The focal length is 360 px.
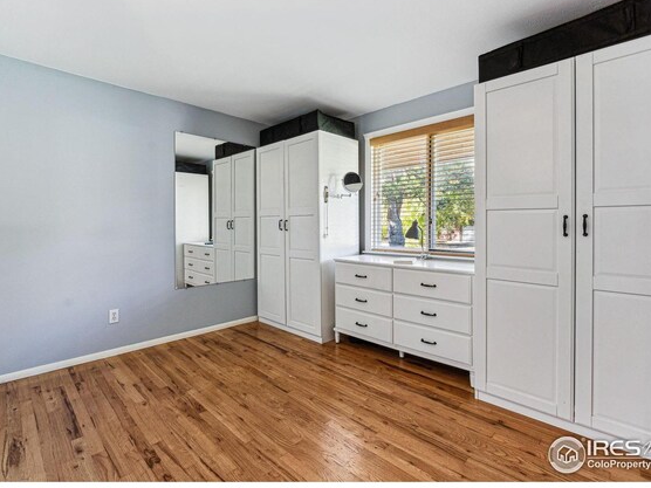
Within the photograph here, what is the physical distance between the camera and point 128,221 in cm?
311

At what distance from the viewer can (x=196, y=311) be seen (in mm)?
3620

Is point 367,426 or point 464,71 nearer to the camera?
point 367,426

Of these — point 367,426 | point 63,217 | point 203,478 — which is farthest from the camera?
point 63,217

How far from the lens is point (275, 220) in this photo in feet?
12.6

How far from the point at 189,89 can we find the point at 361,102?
1605mm

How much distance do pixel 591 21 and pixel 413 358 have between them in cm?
249

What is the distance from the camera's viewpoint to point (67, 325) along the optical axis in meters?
2.79

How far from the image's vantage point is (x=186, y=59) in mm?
2579

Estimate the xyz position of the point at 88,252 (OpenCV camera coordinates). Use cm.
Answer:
(-196, 7, 289)

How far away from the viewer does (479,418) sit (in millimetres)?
2103

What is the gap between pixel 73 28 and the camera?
2.18 m

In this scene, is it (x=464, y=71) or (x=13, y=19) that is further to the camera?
(x=464, y=71)

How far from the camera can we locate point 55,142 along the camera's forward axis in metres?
2.71

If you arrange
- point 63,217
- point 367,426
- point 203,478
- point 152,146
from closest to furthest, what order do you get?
point 203,478 < point 367,426 < point 63,217 < point 152,146

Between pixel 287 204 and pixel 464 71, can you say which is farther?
pixel 287 204

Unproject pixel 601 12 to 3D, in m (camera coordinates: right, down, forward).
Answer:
(1.41, -1.19, 1.86)

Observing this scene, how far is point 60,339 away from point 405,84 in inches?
139

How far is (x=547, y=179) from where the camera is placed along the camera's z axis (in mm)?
2014

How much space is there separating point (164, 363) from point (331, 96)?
277 cm

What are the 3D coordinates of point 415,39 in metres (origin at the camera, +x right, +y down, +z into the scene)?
(0.59, -1.36, 2.38)

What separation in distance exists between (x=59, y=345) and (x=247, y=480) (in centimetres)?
213

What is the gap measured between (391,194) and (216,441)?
2.74 m
